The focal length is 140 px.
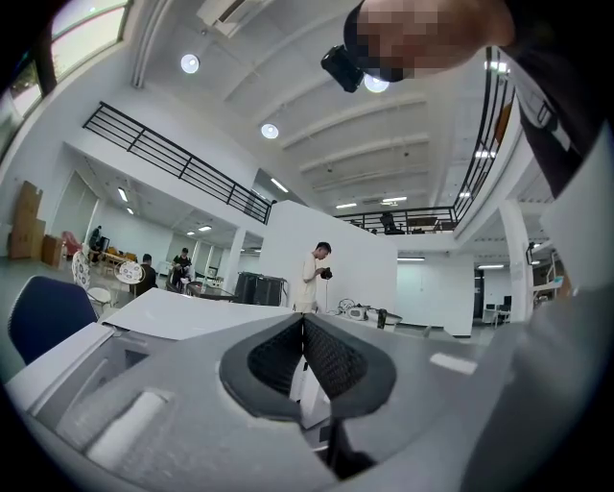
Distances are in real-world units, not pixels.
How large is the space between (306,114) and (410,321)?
690.0 centimetres

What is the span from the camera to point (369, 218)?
458.8cm

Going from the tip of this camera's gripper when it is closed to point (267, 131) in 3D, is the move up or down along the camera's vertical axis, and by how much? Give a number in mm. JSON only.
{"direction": "up", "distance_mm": 3244}

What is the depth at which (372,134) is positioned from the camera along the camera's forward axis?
12.018 feet

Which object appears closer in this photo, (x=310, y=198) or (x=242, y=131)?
(x=242, y=131)

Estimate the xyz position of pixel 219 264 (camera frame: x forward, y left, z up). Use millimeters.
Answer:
(5174, 3409, -794)

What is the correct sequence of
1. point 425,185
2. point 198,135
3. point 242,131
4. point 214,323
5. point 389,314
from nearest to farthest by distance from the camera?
point 214,323, point 389,314, point 198,135, point 242,131, point 425,185

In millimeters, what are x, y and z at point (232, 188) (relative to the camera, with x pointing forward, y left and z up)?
(3798, 2130, 1622)

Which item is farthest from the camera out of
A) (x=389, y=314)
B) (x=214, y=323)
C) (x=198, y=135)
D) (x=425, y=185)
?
(x=425, y=185)

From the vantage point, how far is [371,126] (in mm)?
3435

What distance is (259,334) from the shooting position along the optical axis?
0.236 feet

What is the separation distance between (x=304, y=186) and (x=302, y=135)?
2216mm

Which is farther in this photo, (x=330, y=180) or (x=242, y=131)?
(x=330, y=180)

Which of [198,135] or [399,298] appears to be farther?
[399,298]

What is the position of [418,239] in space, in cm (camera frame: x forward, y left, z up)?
(349.4, -318.8, 13.6)

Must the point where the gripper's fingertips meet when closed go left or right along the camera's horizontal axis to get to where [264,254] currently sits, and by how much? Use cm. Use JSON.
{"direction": "left", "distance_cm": 120.0}

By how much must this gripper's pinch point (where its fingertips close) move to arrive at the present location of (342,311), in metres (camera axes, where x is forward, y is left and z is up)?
(1.733, -0.497, -0.867)

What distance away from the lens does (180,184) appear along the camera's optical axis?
270.2cm

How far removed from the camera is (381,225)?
4.428m

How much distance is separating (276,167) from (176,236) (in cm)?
469.3

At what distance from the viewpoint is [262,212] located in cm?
464.9

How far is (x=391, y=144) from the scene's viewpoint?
3648 mm

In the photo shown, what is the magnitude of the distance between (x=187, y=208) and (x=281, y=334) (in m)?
4.371

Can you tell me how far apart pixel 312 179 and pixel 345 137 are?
241.0cm

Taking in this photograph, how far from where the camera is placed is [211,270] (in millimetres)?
4977

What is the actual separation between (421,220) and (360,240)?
2.605 metres

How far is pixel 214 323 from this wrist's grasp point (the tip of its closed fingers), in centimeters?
24.4
